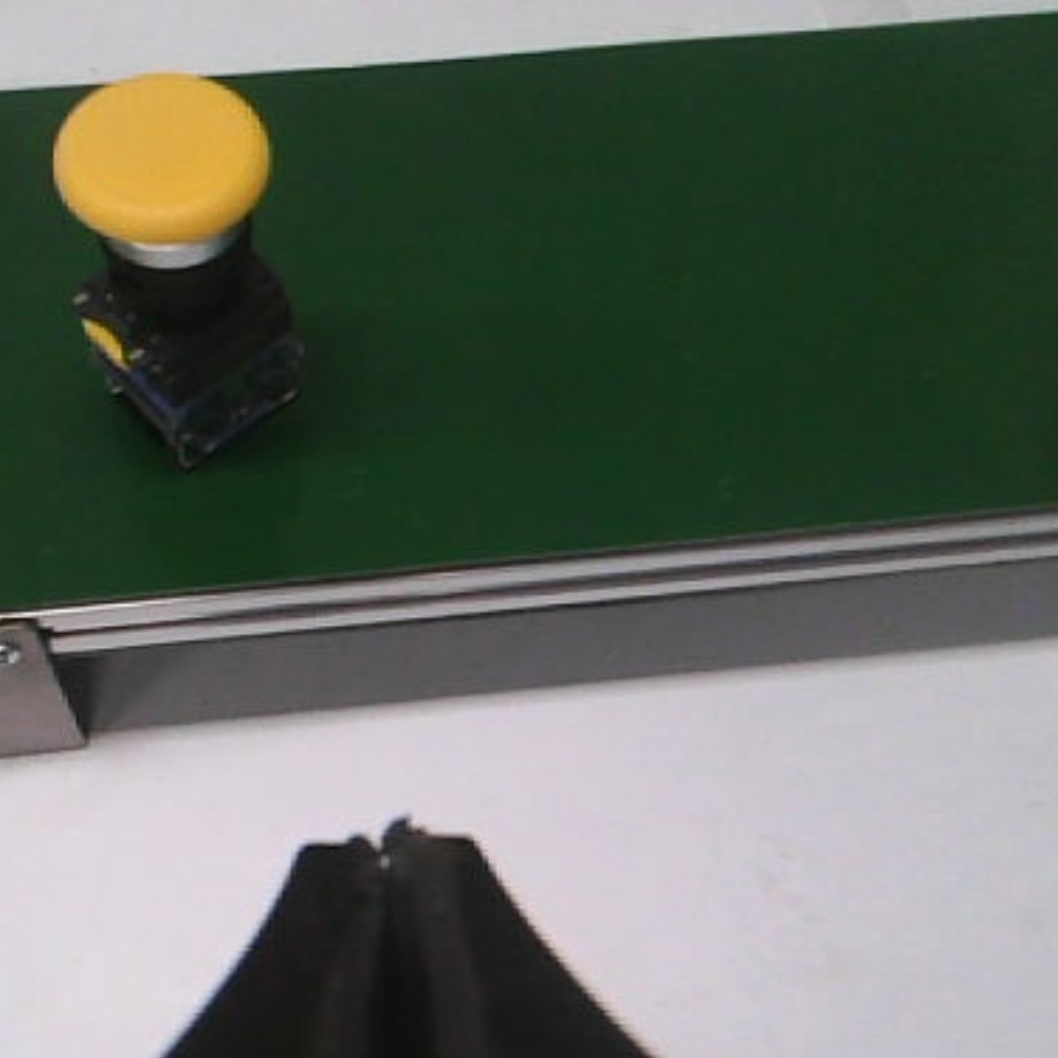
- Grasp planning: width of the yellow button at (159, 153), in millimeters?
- approximately 38 mm
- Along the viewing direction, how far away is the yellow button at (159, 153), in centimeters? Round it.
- approximately 25 cm
